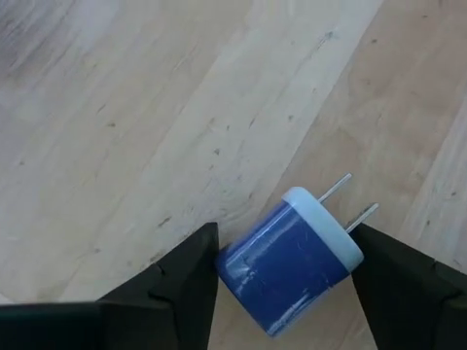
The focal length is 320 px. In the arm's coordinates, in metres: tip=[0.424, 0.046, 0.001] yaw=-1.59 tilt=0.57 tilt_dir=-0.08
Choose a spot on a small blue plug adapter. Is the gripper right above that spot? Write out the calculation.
Small blue plug adapter: pixel (281, 262)
Where the gripper would land: (281, 233)
Gap right in the image: about -0.004 m
Gap up in the image: about -0.009 m
Image right, in the arm's axes = (cos(yaw), sin(yaw)) = (cos(-1.59), sin(-1.59)) = (-0.019, -1.000)
Image up, in the arm's axes = (-sin(yaw), cos(yaw)) = (1.000, -0.019)
Move = gap right * image right + gap up * image up = -0.004 * (-0.019, -1.000) + (-0.009) * (1.000, -0.019) = (-0.009, 0.004) m
New position = tip + move = (0.424, 0.046) + (-0.009, 0.004) = (0.415, 0.050) m
Length of the move = sqrt((-0.009)^2 + 0.004^2) = 0.010 m
Lined up (within 0.02 m)? 0.010 < 0.02, so yes
